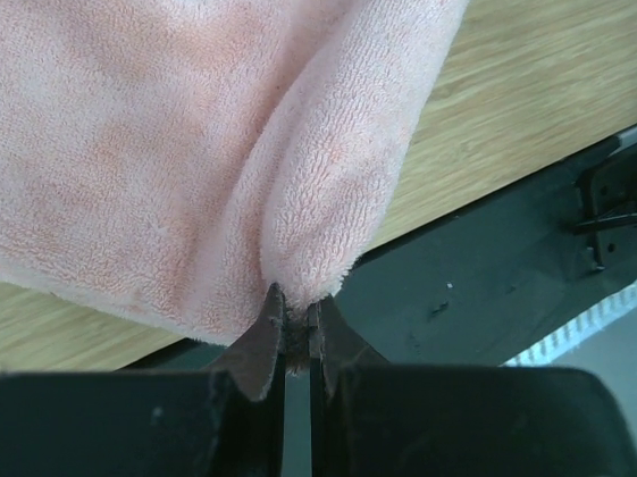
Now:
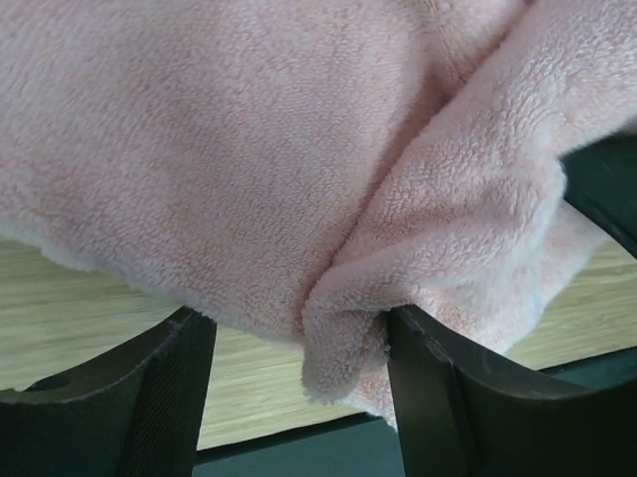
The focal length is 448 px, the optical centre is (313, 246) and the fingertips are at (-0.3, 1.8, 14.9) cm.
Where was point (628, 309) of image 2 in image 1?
[495, 129]
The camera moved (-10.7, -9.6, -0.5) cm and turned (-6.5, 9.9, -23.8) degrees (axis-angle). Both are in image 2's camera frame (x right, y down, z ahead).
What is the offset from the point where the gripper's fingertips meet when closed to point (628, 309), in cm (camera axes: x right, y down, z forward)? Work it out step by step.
Match in image 1: (495, 129)
Lens distortion: small
Without the rotation = (495, 129) rotated by (6.5, -9.9, 23.8) degrees = (455, 150)
Shift in x = 455 − 628 = -173 px
Pixels from centre = 455 − 313 = 142 px
Depth = (focal length × move right − pixels from centre × move ahead) / shift = (448 × (-10.7) − 142 × (-0.5)) / (-173) = (-4793.6 − (-71)) / (-173) = -4722.6 / (-173) = 27.3 cm
Right of the camera ≈ 19.5 cm
Down from the camera ≈ 3.9 cm
From the fingertips = (right, down, depth) − fingertips = (19.5, 3.9, 27.3) − (-0.3, 1.8, 14.9) = (19.8, 2.1, 12.4) cm
If I closed now, would that point be between the fingertips? no
